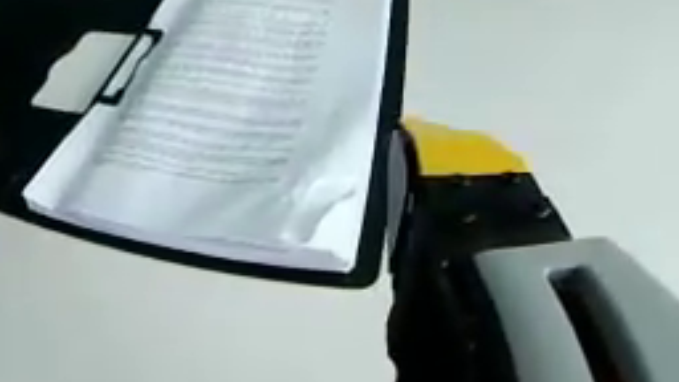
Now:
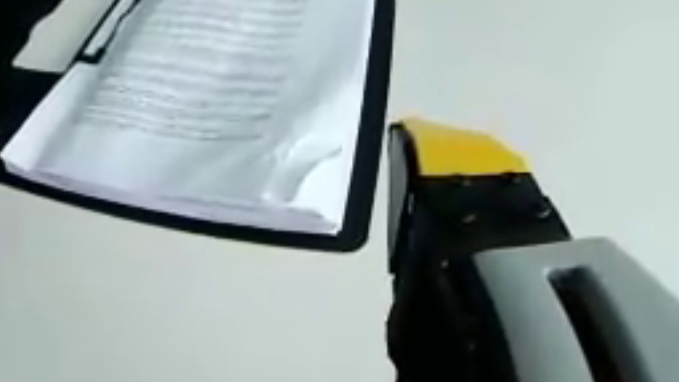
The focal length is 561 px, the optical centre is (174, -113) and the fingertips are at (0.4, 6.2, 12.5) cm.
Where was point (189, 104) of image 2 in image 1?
[208, 147]
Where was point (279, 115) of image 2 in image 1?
[295, 158]
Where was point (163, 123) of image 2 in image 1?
[183, 165]
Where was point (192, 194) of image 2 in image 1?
[211, 234]
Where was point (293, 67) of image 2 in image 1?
[308, 112]
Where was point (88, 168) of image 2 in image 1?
[110, 207]
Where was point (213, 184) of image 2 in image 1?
[232, 224]
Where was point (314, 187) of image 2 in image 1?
[329, 228]
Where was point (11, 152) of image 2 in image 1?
[33, 190]
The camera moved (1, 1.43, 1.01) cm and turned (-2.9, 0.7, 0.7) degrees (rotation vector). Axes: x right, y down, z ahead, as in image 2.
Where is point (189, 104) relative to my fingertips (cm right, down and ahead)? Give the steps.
In image 1: (208, 147)
Lens distortion: too large to triangulate
Depth: about 34.0 cm
Right of the camera: about 1.0 cm
Down from the camera: about 13.9 cm
Offset = (right, down, depth) - fingertips = (1.0, 13.9, 34.0) - (0.4, 6.2, 12.5) = (0.6, 7.7, 21.5) cm
If I closed now, would that point be between the fingertips? no
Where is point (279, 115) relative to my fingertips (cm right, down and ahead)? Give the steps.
In image 1: (295, 158)
Lens distortion: too large to triangulate
Depth: about 31.2 cm
Right of the camera: about 6.3 cm
Down from the camera: about 13.6 cm
Offset = (right, down, depth) - fingertips = (6.3, 13.6, 31.2) - (0.4, 6.2, 12.5) = (5.9, 7.4, 18.7) cm
If I closed now, would that point be between the fingertips? no
